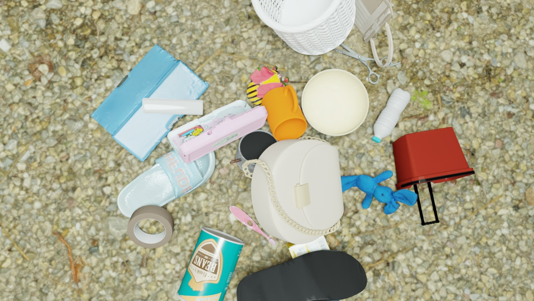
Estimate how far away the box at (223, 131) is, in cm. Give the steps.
Edge pixels: (174, 149), (263, 106)
Physical size ≈ 21.1 cm
Size in the image = √((263 - 174)² + (149 - 106)²) = 99 px
Focal length ≈ 380 px
Distance from the camera = focal length · physical size / size in the image = 380 · 21.1 / 99 = 81.0 cm
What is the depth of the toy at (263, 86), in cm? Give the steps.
Edge pixels: (247, 97), (279, 72)
Physical size ≈ 9.4 cm
Size in the image = √((279 - 247)² + (97 - 72)²) = 41 px
Distance from the camera = focal length · physical size / size in the image = 380 · 9.4 / 41 = 87.1 cm
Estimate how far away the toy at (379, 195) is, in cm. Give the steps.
Edge pixels: (341, 177), (416, 200)
Physical size ≈ 17.9 cm
Size in the image = √((416 - 341)² + (200 - 177)²) = 78 px
Distance from the camera = focal length · physical size / size in the image = 380 · 17.9 / 78 = 87.2 cm
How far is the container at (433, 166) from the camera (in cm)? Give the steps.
Edge pixels: (397, 138), (439, 221)
Physical size ≈ 20.7 cm
Size in the image = √((439 - 397)² + (221 - 138)²) = 93 px
Distance from the camera = focal length · physical size / size in the image = 380 · 20.7 / 93 = 84.6 cm
